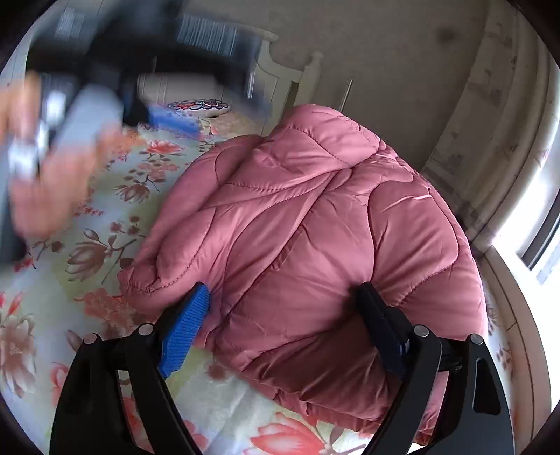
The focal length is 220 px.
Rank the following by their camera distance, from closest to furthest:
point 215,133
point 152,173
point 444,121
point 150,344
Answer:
point 150,344
point 152,173
point 215,133
point 444,121

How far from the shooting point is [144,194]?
0.252 meters

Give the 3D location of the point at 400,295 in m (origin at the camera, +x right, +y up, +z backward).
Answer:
(0.067, -0.037, -0.106)

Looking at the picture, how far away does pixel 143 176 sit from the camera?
0.285 meters

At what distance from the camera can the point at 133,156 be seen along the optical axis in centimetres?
32.7

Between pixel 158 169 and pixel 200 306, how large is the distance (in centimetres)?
30.4

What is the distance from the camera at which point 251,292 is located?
0.373 ft

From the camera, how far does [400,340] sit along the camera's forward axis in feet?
0.221

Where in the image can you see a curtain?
(490, 115)

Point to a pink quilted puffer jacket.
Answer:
(308, 224)

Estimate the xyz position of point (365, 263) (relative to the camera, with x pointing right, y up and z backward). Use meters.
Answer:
(0.048, -0.018, -0.117)

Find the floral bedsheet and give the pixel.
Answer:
[70, 266]

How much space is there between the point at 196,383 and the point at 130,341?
0.080m

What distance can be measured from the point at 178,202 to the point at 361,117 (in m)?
1.084

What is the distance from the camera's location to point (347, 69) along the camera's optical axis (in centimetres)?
83.5

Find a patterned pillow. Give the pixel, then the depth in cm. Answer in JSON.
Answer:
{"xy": [200, 105], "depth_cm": 87.5}

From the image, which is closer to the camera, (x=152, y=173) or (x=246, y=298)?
(x=246, y=298)

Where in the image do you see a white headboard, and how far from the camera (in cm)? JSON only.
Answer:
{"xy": [280, 77], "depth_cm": 94.0}

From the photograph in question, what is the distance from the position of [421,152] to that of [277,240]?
1.146 meters

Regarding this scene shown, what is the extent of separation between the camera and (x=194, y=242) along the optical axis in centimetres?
11.5

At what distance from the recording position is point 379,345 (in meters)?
0.079

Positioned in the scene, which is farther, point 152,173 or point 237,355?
point 152,173
